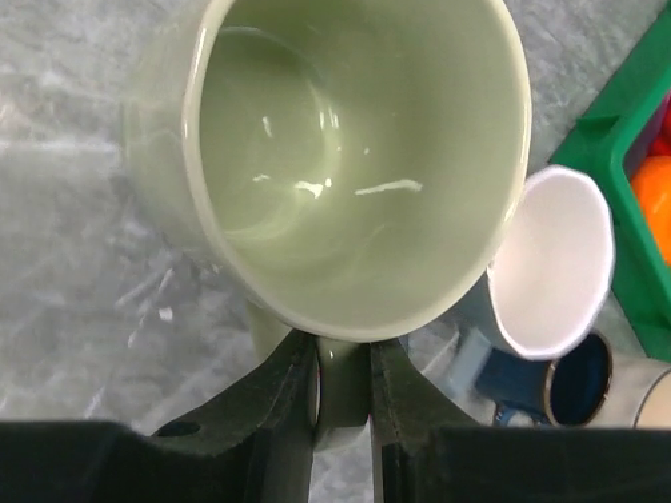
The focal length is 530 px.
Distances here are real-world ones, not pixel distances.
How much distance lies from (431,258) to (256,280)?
5.8 centimetres

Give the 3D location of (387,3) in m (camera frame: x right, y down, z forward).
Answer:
(0.013, -0.062, 0.133)

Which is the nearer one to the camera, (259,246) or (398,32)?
(398,32)

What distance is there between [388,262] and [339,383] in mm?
39

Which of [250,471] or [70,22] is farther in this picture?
[70,22]

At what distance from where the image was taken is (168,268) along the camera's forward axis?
25.3 cm

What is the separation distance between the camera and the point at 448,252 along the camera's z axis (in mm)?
142

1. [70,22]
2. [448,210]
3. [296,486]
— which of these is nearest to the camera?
[296,486]

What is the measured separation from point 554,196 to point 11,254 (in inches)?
9.10

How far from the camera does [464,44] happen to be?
0.429 ft

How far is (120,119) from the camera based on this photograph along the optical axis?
0.774 feet

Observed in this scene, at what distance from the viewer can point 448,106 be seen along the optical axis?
0.147 meters

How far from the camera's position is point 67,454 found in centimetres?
3.4

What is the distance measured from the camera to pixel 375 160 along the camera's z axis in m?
0.178

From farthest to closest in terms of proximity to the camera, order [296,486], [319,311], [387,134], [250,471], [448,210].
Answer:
[387,134], [448,210], [319,311], [296,486], [250,471]

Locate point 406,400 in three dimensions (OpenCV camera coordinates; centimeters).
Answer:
(1.2, 2.5, 8.7)

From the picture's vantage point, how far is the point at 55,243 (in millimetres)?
229

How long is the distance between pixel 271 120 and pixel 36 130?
0.355 ft

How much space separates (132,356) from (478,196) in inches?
7.20

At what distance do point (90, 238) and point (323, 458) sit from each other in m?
0.178

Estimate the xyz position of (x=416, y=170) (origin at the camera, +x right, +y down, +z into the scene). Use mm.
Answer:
(25, -25, 163)

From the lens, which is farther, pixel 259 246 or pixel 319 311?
pixel 259 246

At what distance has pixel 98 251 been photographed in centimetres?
23.7
